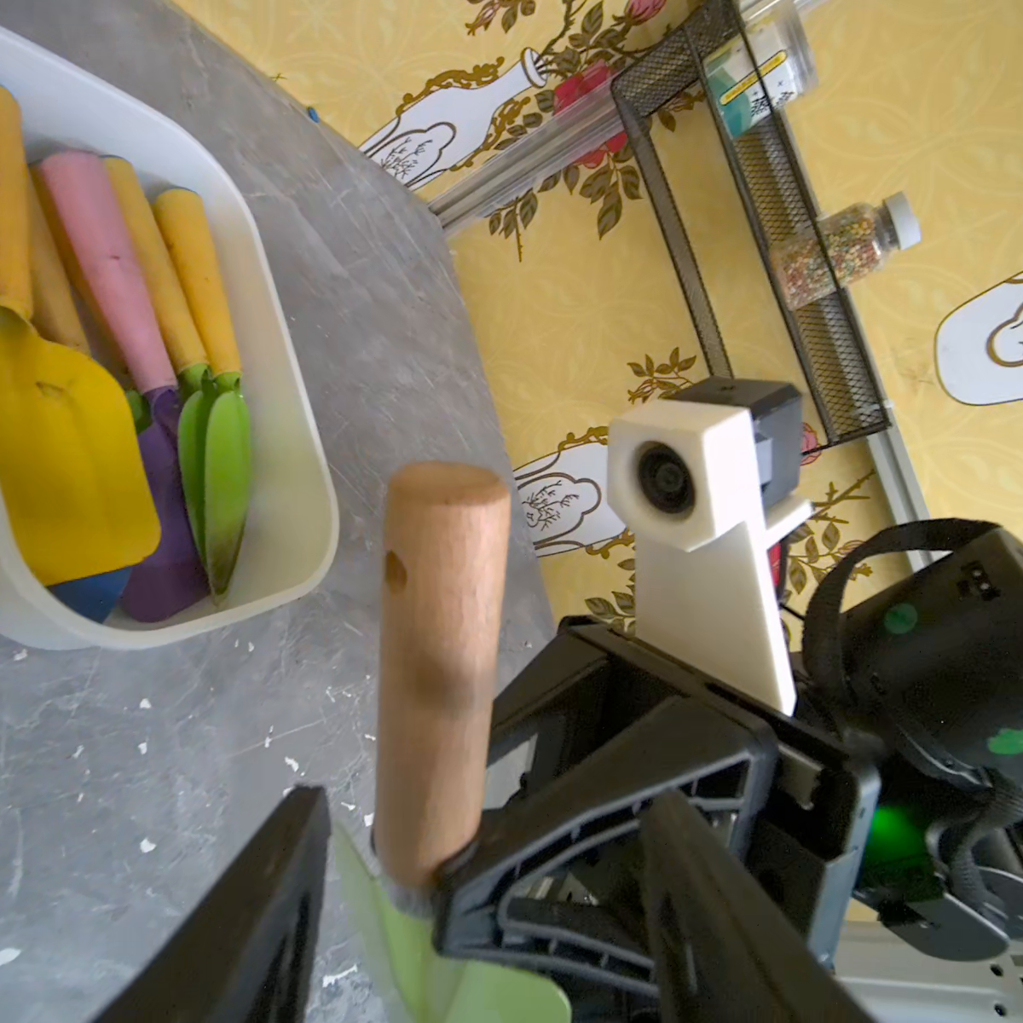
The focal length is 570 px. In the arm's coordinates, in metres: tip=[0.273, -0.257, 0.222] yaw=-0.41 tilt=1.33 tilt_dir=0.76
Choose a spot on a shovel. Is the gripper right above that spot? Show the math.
Shovel: pixel (58, 420)
Going straight down, the gripper lands at: (396, 828)
Gap right in the image ≈ -0.040 m
Gap up in the image ≈ 0.135 m
Image right, in the arm's axes = (cos(yaw), sin(yaw)) = (cos(-0.41), sin(-0.41)) = (0.917, -0.399)
Image up, in the arm's axes = (-sin(yaw), cos(yaw)) = (0.399, 0.917)
Move = gap right × image right + gap up × image up = -0.040 × (0.917, -0.399) + 0.135 × (0.399, 0.917) = (0.017, 0.140) m
Target = tip + move = (0.273, -0.257) + (0.017, 0.140) = (0.290, -0.117) m
Length of the move = √(0.017² + 0.140²) = 0.141 m
Lined up (within 0.02 m)? 0.141 ≥ 0.02, so no
